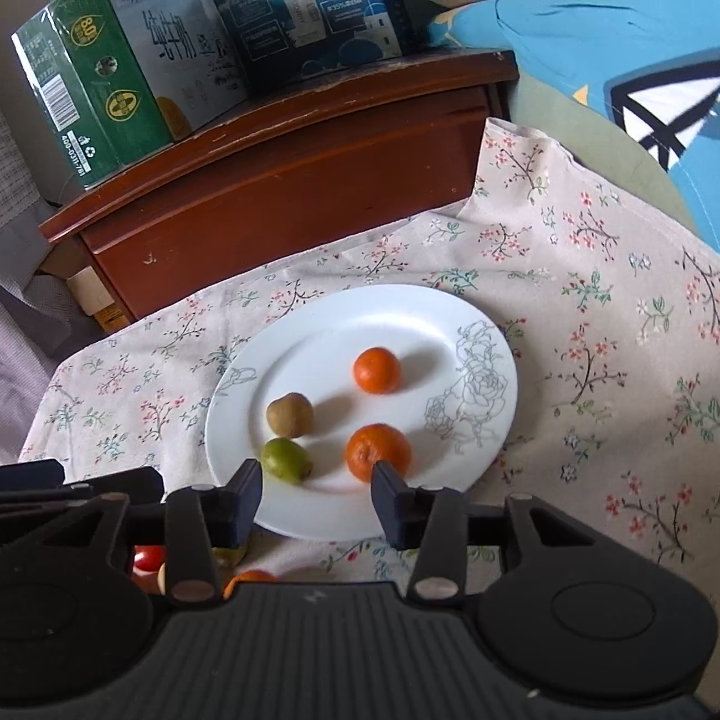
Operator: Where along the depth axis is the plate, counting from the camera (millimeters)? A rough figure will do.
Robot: 234
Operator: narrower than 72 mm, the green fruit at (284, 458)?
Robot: Yes
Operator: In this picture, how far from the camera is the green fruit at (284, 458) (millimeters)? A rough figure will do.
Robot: 225
